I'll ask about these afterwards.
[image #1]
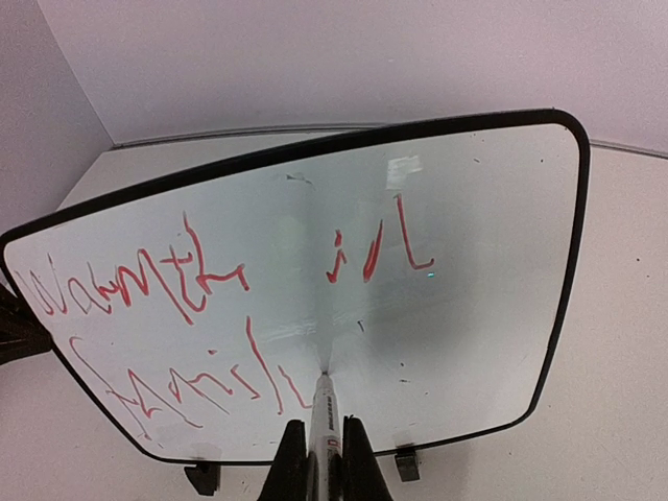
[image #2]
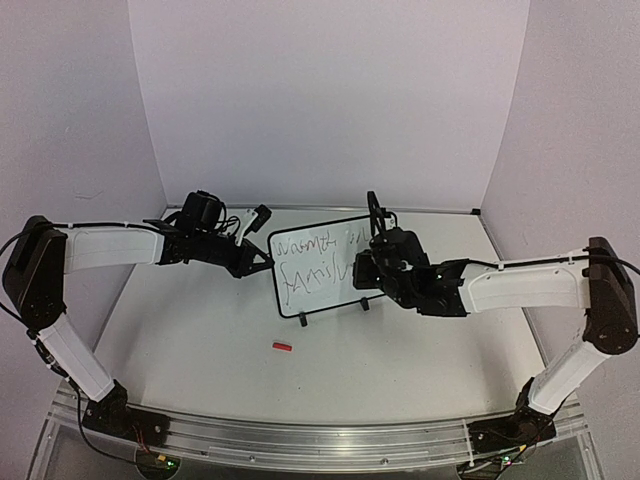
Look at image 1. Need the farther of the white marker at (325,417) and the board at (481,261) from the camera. The board.
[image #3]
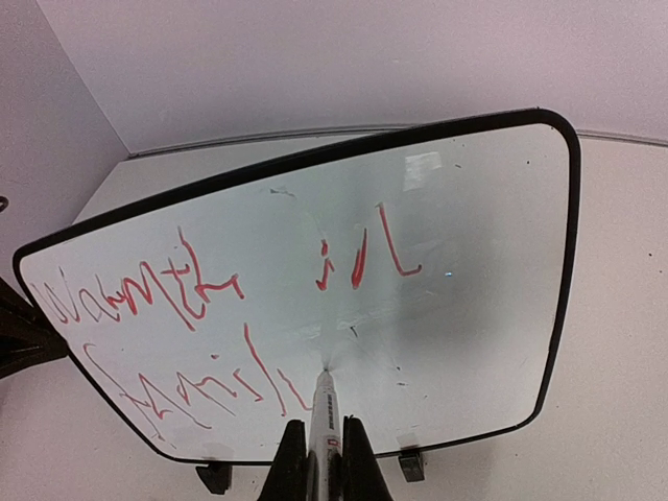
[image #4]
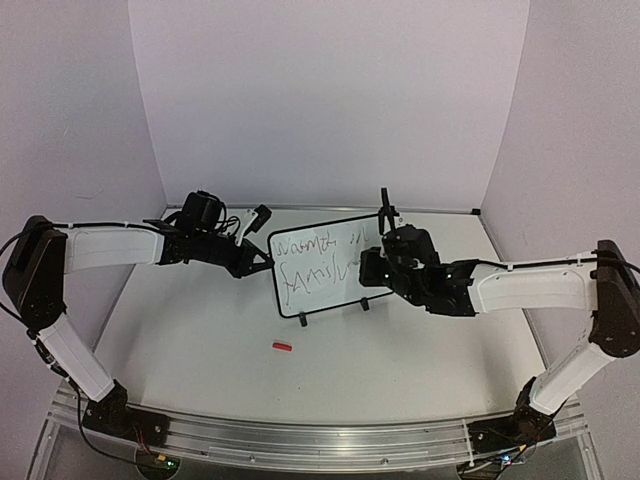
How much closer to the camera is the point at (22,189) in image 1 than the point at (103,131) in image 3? 16.0 centimetres.
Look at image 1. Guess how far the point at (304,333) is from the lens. Approx. 16.4 centimetres.
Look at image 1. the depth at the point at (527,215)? Approx. 13.3 centimetres.
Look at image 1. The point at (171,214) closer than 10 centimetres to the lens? No.
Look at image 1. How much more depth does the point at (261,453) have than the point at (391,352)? Approx. 5.5 centimetres.
